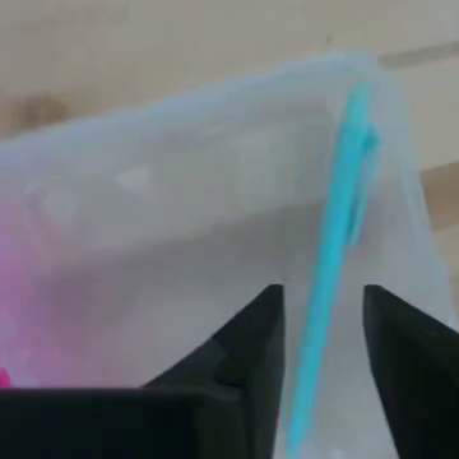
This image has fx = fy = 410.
Q: Lateral shift needed to align the end effector with the cyan pen @ x=339, y=203? Round it.
A: 1cm to the right.
Q: Determine if the end effector, advanced 2.5cm along its pointing direction, would still be short of the cyan pen @ x=339, y=203.
A: Yes.
